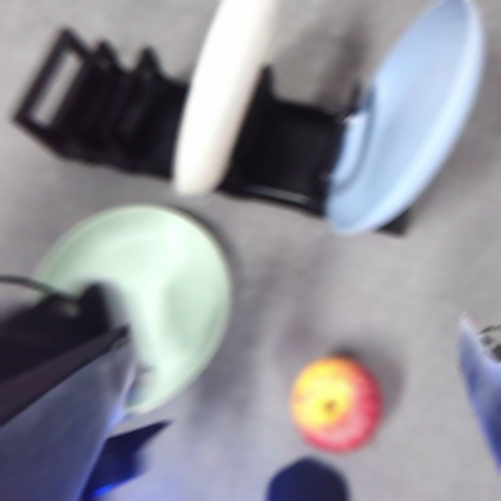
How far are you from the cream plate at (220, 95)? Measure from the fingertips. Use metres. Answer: Around 0.237 m
